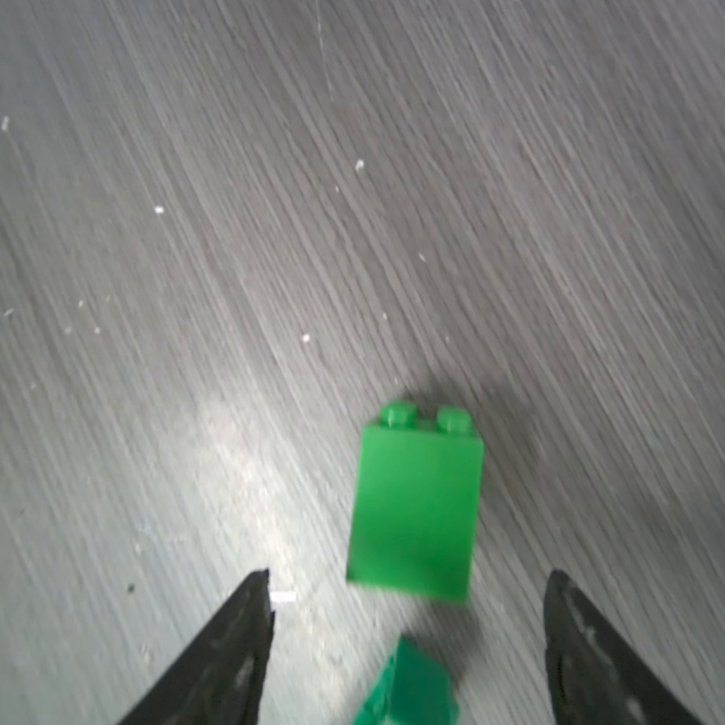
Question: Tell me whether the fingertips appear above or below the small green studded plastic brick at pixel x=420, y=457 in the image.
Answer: below

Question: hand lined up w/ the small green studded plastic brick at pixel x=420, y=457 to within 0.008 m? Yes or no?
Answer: no

